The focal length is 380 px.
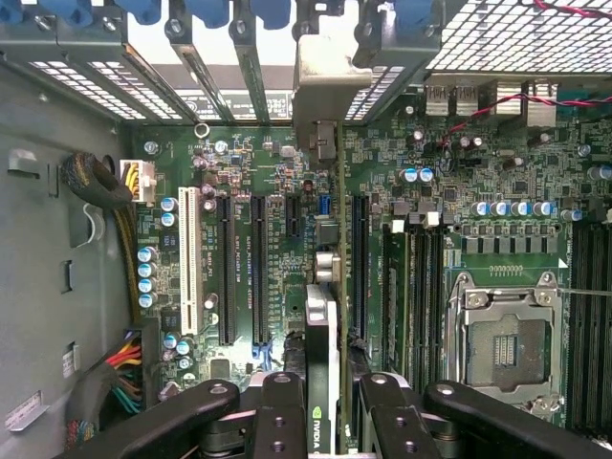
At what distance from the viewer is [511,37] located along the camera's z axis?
0.157 meters

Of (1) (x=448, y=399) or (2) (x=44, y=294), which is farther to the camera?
(2) (x=44, y=294)

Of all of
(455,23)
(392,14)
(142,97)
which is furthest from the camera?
(142,97)

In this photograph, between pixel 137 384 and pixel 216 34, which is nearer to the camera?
pixel 216 34

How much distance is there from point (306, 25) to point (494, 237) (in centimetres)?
18.0

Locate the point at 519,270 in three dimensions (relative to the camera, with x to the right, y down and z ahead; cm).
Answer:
(13.7, 2.3, 23.9)

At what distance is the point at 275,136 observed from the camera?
22.9cm

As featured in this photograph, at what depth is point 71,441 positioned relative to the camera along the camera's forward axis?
0.535 ft

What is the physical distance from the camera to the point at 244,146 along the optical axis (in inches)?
9.00

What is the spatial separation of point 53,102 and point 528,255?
272 mm

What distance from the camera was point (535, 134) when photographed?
0.231 meters

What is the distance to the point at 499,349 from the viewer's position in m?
0.240

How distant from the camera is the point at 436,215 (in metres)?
0.217

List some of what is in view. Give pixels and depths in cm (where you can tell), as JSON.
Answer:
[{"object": "gpu", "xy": [320, 330]}, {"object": "blue clips", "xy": [144, 10]}, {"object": "empty CPU socket", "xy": [506, 349], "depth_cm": 24.0}]

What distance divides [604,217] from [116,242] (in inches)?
11.45

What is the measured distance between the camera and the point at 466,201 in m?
0.236

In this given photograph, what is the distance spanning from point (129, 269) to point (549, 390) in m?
0.277

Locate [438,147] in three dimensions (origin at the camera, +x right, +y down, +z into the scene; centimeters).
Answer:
(7.9, -5.1, 22.1)
